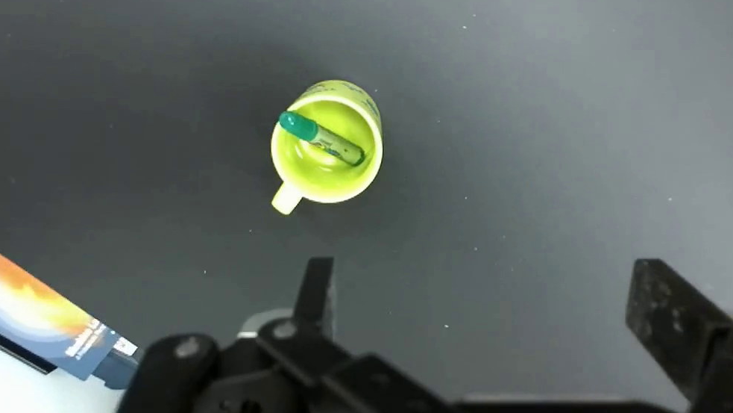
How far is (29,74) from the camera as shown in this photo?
51.2cm

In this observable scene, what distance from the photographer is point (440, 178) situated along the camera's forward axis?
1.752 feet

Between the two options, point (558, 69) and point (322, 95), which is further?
point (558, 69)

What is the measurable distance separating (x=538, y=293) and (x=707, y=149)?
21.4cm

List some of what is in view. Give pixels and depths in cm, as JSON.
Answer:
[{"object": "cup", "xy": [286, 198], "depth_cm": 46.3}, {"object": "marker", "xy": [324, 139], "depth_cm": 44.3}]

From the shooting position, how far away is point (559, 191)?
0.54 metres

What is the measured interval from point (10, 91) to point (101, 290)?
0.21 m

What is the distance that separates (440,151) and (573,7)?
17.1cm

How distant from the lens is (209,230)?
0.56 m

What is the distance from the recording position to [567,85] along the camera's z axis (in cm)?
49.9

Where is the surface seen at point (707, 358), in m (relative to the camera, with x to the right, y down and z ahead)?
(0.077, 0.034, 0.121)

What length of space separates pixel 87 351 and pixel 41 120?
498mm

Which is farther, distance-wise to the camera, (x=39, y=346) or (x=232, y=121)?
(x=39, y=346)

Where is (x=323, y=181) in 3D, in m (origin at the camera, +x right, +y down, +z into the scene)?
(-0.036, -0.021, 0.469)

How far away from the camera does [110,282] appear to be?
23.01 inches

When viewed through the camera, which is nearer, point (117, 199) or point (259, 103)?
point (259, 103)

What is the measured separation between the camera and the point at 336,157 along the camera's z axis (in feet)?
1.57

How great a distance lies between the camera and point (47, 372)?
3.117 feet
